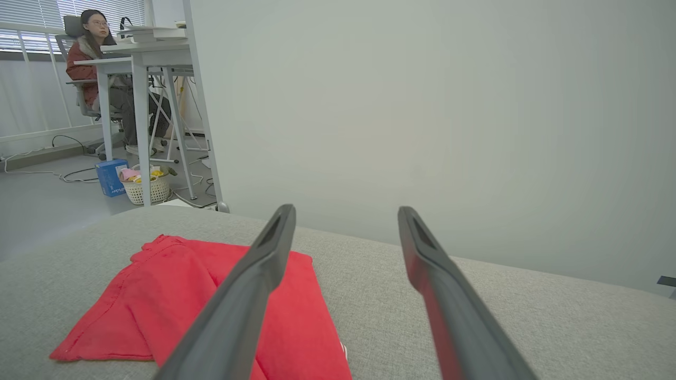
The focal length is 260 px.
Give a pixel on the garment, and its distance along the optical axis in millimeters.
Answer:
(174, 300), 276 millimeters

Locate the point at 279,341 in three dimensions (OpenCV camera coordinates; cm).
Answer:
(-5.4, 14.4, 24.2)

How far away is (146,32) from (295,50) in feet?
1.75

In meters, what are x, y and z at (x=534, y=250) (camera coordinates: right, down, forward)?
(0.409, 0.129, 0.524)

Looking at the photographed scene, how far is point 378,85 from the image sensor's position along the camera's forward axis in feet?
1.74

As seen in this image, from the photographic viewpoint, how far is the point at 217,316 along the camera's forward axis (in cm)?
6.3

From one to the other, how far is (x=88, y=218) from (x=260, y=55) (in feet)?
4.03

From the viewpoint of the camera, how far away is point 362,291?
1.032ft

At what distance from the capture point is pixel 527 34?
413 millimetres

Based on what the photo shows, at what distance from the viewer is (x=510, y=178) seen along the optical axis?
497 millimetres

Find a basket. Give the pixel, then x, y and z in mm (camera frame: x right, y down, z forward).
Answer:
(159, 189), at (-908, 4, 1322)

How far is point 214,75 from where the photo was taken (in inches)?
26.66

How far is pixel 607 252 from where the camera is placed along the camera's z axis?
476 mm

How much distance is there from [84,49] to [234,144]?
1.94m

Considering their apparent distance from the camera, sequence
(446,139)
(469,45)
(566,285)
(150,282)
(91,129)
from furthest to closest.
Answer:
(91,129) → (446,139) → (469,45) → (566,285) → (150,282)

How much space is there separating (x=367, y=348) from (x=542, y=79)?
0.50 m

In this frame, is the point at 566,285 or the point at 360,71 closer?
the point at 566,285

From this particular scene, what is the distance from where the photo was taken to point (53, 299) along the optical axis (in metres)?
0.30

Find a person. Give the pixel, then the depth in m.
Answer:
[92,53], 1.720 m

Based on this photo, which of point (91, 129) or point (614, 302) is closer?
point (614, 302)
